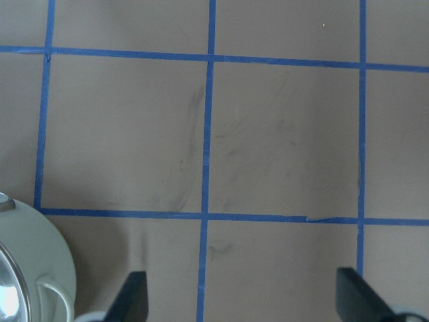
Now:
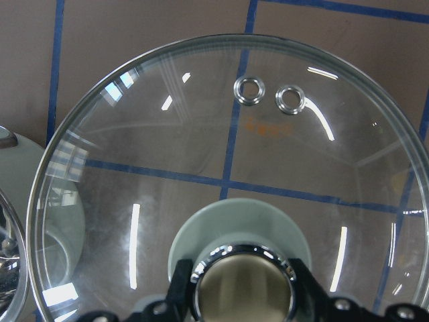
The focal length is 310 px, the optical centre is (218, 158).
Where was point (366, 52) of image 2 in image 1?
[305, 93]
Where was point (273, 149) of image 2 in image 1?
[243, 180]
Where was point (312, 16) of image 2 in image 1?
[258, 69]
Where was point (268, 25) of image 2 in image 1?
[224, 79]
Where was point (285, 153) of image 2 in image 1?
[253, 182]
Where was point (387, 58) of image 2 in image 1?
[322, 96]
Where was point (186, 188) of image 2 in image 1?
[169, 225]
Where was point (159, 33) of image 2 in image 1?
[134, 93]
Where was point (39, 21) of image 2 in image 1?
[27, 92]
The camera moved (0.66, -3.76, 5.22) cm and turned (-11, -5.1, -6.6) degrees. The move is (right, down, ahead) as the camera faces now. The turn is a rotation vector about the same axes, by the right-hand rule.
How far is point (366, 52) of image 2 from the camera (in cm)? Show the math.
Match in image 1: (305, 93)
Lens distortion: small
Corrected for the turn = (305, 93) rotated by (11, 5.1, 6.6) degrees = (353, 38)
Shift in y = 38 − 52 = -14 px
Pixels from centre = 38 − 158 = -120 px
Depth = (focal length × move down − pixels from centre × move ahead) / shift = (310 × (-3.76) − (-120) × 5.22) / (-14) = (-1165.6 − (-626.4)) / (-14) = -539.2 / (-14) = 38.5 cm
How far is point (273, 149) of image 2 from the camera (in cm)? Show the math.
Match in image 1: (243, 180)
Lens distortion: small
Corrected for the turn = (243, 180) rotated by (11, 5.1, 6.6) degrees = (272, 125)
Shift in y = 125 − 149 = -24 px
Pixels from centre = 125 − 158 = -33 px
Depth = (focal length × move down − pixels from centre × move ahead) / shift = (310 × (-3.76) − (-33) × 5.22) / (-24) = (-1165.6 − (-172.26)) / (-24) = -993.34 / (-24) = 41.4 cm
